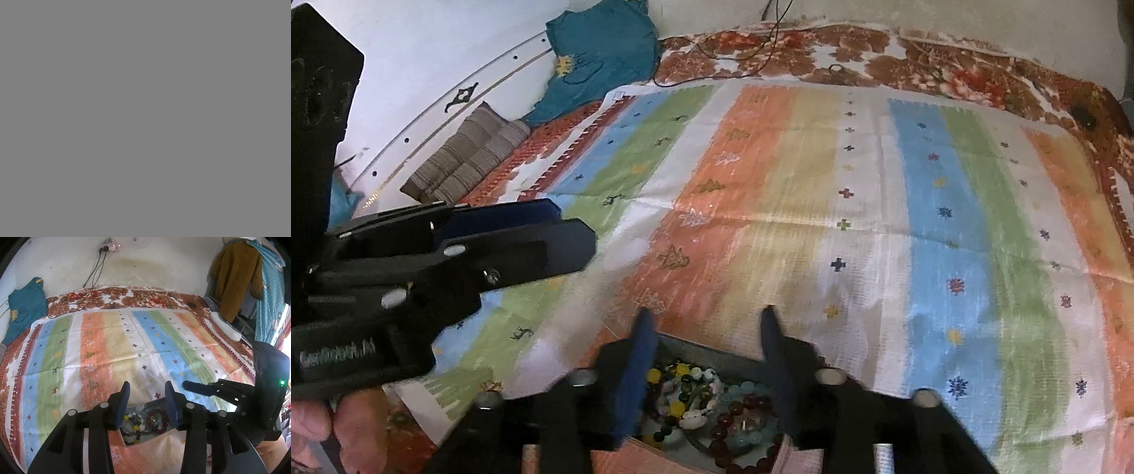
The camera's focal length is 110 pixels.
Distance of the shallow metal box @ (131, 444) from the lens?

Approx. 22.5 cm.

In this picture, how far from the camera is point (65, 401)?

Approx. 25.1 cm.

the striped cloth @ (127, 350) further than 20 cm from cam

Yes.

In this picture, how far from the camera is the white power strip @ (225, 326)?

Approx. 81.7 cm.

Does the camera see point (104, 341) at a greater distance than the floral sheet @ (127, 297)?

No.

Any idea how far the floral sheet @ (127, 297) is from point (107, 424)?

Approx. 90.2 cm.

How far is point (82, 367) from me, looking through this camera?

Approx. 34.8 cm.

